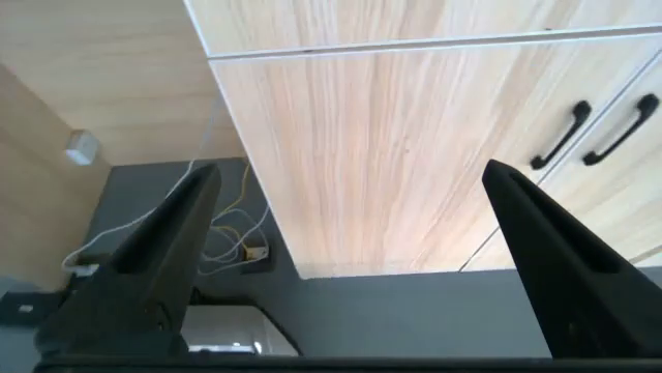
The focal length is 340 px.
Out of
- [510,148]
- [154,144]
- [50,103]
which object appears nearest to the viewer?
[510,148]

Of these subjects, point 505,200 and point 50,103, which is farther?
point 50,103

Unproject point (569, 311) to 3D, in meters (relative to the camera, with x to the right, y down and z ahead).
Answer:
(0.056, 0.030, 0.080)

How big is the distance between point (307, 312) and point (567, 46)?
90.8 cm

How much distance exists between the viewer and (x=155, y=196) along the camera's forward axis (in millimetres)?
1228

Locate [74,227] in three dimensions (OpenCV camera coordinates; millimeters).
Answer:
(-842, 137, 1115)

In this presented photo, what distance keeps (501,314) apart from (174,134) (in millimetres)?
1181

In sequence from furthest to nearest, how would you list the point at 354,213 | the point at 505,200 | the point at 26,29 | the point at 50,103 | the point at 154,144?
the point at 154,144 → the point at 50,103 → the point at 26,29 → the point at 354,213 → the point at 505,200

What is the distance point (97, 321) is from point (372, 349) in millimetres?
1012

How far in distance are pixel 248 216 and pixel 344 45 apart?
939mm

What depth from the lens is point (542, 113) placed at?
1.386ft

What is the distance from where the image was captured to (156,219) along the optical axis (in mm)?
91

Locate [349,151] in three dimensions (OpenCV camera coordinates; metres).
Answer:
(0.025, -0.047, 0.467)

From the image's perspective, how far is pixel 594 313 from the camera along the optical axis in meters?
0.072

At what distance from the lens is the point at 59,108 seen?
1.042 meters

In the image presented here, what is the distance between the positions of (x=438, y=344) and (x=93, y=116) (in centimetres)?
125.6

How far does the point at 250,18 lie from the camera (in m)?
0.291

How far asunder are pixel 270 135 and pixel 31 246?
3.200 feet

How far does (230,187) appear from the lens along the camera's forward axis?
123.3cm

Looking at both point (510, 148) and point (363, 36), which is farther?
point (510, 148)

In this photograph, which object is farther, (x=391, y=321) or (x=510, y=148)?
(x=391, y=321)

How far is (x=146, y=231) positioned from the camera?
0.087 meters

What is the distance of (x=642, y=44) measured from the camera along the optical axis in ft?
1.129
